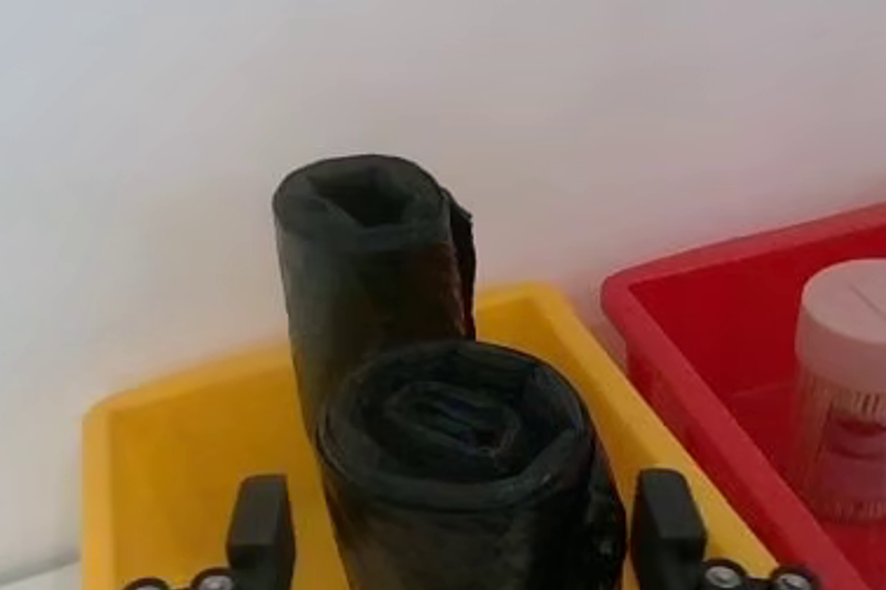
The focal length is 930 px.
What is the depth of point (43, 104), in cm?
27.6
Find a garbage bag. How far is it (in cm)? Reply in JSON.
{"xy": [476, 513], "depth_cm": 14.4}
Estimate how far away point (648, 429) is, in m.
0.285
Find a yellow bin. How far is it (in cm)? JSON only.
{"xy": [169, 448], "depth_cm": 33.7}
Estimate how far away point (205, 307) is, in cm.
33.2
